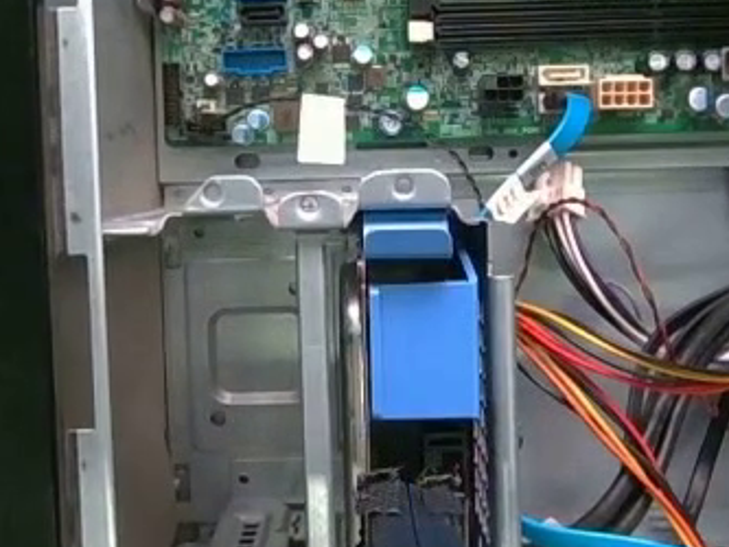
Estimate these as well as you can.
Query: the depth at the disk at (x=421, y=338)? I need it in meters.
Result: The depth of the disk at (x=421, y=338) is 0.168 m.
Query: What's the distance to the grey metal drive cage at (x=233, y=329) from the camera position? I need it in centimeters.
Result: The camera sees the grey metal drive cage at (x=233, y=329) at a depth of 32.4 cm.
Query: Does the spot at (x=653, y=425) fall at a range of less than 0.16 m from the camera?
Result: no
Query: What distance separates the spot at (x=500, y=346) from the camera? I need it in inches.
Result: The estimated depth of the spot at (x=500, y=346) from the camera is 7.0 in.
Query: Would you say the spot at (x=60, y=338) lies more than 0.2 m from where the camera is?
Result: no
